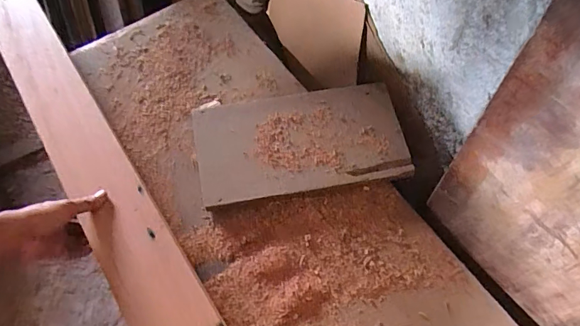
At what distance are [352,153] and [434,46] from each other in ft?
0.714

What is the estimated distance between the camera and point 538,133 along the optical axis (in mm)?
442

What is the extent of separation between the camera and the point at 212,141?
2.540ft

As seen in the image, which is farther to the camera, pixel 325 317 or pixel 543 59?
pixel 325 317

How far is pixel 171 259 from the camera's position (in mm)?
642

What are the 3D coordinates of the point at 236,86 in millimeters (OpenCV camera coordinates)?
(-106, -151, 840)

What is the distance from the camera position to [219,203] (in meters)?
0.705

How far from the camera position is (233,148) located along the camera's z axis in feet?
2.478

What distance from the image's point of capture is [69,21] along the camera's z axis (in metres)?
1.423

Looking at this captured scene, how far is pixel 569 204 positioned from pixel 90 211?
0.653m

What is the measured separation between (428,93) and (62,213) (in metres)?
0.600

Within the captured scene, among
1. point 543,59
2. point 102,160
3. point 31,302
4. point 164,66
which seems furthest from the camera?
point 31,302

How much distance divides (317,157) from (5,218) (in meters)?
0.460

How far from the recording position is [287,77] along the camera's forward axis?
834 mm

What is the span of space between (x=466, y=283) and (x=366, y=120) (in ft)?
1.025

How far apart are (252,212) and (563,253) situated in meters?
0.439

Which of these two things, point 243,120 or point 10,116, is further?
point 10,116

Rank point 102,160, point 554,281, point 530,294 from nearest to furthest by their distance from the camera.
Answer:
1. point 554,281
2. point 530,294
3. point 102,160

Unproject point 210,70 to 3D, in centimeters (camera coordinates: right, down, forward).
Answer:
(-15.9, -18.6, 85.2)

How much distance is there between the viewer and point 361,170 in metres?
0.721

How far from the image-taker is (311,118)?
2.531 ft

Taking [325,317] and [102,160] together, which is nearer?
[325,317]

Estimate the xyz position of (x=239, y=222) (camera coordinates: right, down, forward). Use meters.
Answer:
(-0.082, 0.096, 0.702)
